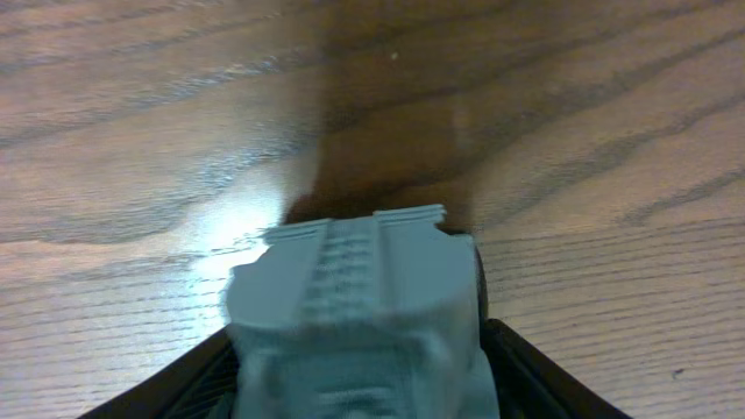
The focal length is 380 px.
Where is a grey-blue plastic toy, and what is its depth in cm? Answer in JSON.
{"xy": [353, 303], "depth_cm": 6.8}
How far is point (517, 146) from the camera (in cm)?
11.6
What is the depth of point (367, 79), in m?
0.109
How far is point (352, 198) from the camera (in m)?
0.121
